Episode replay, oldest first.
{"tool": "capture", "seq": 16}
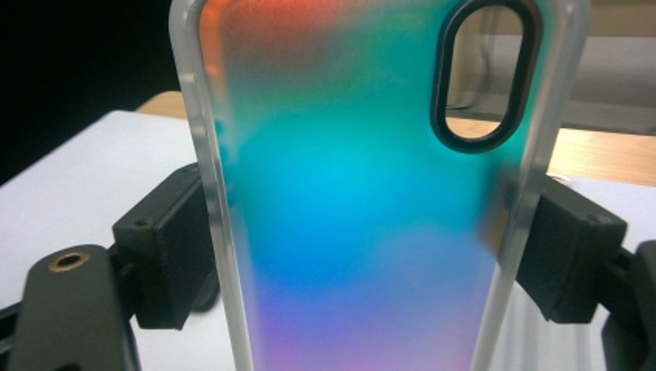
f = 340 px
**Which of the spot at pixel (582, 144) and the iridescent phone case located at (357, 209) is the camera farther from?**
The spot at pixel (582, 144)

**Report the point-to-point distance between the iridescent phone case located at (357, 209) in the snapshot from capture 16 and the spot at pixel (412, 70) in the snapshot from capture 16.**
3.3 centimetres

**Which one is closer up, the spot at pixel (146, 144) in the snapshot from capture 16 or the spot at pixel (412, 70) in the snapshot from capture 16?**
The spot at pixel (412, 70) in the snapshot from capture 16

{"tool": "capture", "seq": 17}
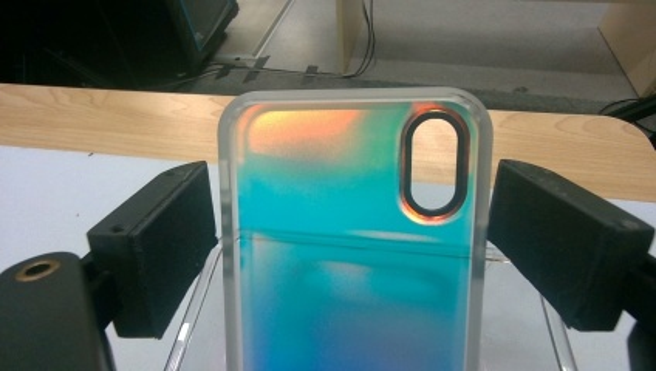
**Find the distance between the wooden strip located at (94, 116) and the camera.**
31.1 centimetres

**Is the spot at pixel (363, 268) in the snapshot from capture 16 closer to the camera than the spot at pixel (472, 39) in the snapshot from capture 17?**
Yes

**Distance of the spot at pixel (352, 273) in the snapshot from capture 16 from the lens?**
8.6 centimetres

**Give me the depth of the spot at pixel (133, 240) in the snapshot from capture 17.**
6.4 centimetres

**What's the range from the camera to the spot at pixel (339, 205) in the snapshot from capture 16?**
7.9 centimetres

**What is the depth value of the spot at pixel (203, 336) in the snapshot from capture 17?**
15.9 centimetres

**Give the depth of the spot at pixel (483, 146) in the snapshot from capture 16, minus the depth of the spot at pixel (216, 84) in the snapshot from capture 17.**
-142.6 centimetres

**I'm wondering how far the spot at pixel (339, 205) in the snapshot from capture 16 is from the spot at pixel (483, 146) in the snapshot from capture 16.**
3.4 centimetres

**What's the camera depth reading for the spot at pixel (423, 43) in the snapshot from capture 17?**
170.9 centimetres

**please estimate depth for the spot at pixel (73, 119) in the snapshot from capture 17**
31.1 centimetres

